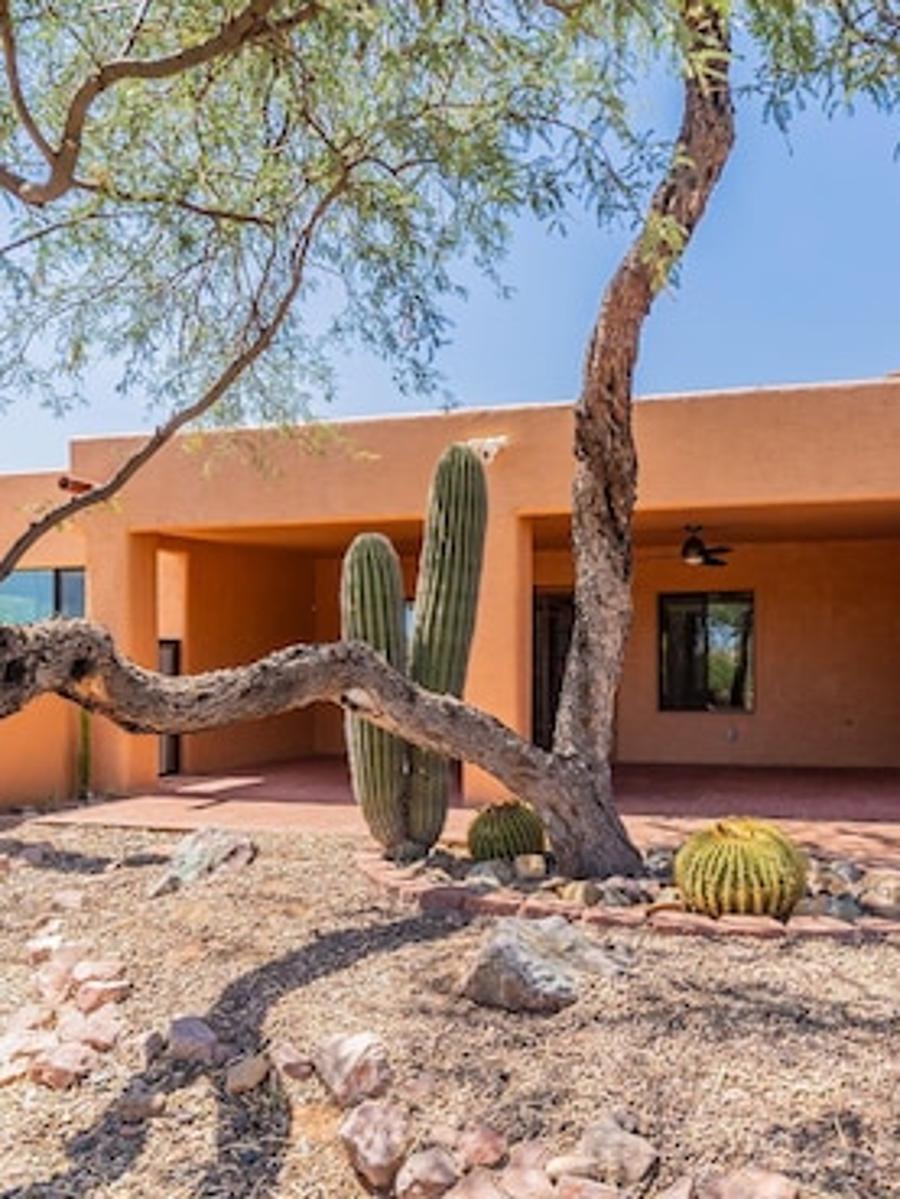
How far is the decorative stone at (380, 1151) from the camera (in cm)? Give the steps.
Endpoints: (380, 1098), (380, 1194)
Real size ≈ 30.0 cm
Size in pixels = 1194 − 1098 = 96 px
Focal length ≈ 950 px
Depth = focal length × real size / size in pixels = 950 × 30.0 / 96 = 296.9 cm
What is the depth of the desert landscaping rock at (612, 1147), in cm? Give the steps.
Endpoints: (583, 1129), (651, 1176)
Real size ≈ 24.4 cm
Size in pixels = √((651 − 583)² + (1176 − 1129)²) = 83 px
Depth = focal length × real size / size in pixels = 950 × 24.4 / 83 = 279.3 cm
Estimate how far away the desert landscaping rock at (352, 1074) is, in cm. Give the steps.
Endpoints: (314, 1069), (390, 1069)
Real size ≈ 26.7 cm
Size in pixels = 390 − 314 = 76 px
Depth = focal length × real size / size in pixels = 950 × 26.7 / 76 = 333.8 cm
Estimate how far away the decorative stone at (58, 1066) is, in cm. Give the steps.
Endpoints: (29, 1065), (95, 1064)
Real size ≈ 25.5 cm
Size in pixels = √((95 − 29)² + (1065 − 1064)²) = 66 px
Depth = focal length × real size / size in pixels = 950 × 25.5 / 66 = 367.0 cm
